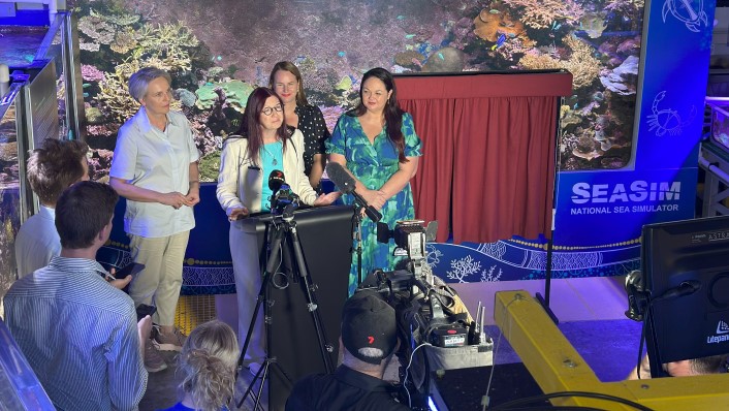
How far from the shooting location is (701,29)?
21.1ft

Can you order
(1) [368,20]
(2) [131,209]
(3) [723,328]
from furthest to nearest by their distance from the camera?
1. (1) [368,20]
2. (2) [131,209]
3. (3) [723,328]

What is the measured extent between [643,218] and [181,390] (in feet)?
15.1

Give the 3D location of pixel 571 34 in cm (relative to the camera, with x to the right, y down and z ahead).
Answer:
(139, -115, 641)

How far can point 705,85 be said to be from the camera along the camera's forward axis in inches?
257

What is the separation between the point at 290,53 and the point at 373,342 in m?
3.80

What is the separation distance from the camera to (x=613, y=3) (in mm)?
6391

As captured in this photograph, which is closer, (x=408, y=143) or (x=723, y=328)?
(x=723, y=328)

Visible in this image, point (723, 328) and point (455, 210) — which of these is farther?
point (455, 210)

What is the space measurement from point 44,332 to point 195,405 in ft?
1.74

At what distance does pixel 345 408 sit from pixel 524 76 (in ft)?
12.7

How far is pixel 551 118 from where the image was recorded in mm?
6234

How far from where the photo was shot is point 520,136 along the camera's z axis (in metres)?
6.29

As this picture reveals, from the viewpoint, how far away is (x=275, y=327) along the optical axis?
459 cm

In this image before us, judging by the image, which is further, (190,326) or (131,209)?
(190,326)

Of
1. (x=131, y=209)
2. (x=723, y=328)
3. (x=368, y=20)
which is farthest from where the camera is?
(x=368, y=20)

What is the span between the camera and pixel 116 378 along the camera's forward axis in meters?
2.99

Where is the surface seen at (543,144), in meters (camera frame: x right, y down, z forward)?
(1.19, -0.41, 6.31)

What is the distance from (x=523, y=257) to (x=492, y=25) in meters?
1.63

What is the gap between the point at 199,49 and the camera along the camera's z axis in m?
6.09

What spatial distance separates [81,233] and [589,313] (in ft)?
13.7

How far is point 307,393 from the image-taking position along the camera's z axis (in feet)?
8.73

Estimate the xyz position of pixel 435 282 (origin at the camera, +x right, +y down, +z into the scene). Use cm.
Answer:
(24, 26, 321)
